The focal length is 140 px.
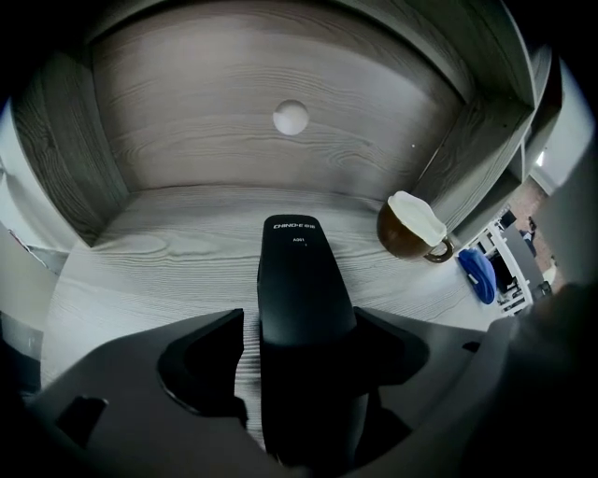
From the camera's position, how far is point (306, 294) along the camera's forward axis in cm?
9.7

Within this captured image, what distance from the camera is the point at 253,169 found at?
202mm

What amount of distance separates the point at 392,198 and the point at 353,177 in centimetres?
9.7

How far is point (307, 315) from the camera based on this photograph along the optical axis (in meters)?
0.09

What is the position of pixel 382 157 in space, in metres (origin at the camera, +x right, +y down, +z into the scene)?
(0.149, -0.148, 0.209)

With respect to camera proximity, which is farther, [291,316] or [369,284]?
[369,284]

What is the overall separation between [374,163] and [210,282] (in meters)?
0.30

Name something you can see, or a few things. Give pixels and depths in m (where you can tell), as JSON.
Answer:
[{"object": "pale grey wood-grain table", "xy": [140, 272]}, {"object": "slim black plastic telephone handset", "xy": [297, 272], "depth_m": 0.105}]

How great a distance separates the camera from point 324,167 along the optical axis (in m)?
0.22

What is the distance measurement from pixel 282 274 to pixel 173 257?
0.12 meters

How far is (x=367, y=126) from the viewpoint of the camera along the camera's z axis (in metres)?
0.17

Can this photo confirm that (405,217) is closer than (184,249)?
No

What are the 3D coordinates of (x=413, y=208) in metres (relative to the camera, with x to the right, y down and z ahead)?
(0.170, -0.047, 0.174)

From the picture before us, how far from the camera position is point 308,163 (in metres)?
0.21

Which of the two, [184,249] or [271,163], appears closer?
[184,249]

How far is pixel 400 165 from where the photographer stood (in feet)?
0.73

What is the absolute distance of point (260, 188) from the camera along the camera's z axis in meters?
0.22

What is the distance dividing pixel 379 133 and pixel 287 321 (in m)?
0.28
